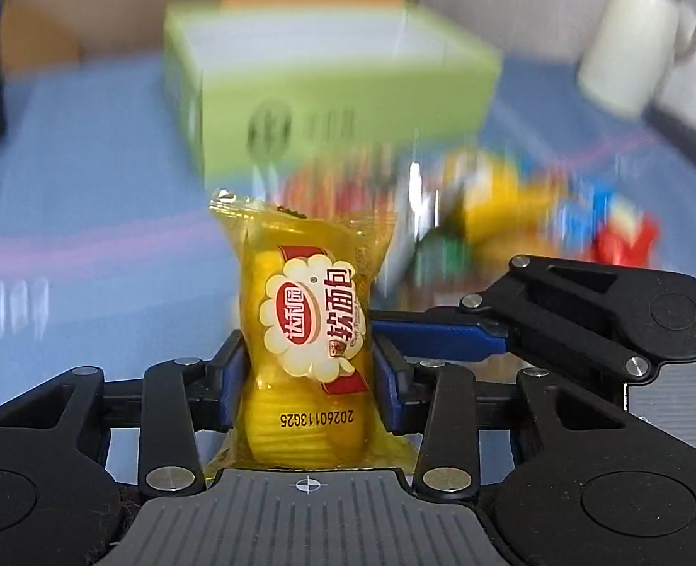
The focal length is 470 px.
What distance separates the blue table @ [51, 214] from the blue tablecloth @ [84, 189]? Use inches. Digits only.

1.4

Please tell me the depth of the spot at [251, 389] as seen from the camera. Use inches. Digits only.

5.0

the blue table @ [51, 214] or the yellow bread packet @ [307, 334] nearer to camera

yellow bread packet

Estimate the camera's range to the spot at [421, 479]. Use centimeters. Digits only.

6.7

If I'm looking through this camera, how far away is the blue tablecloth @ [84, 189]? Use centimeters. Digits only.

31.9

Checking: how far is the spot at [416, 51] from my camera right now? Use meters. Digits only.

0.482

